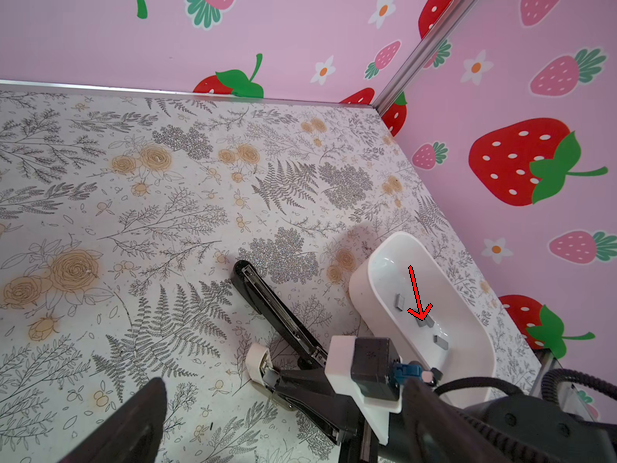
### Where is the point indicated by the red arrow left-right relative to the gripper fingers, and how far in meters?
right by 0.244 meters

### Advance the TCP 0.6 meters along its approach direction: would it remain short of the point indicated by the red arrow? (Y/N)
N

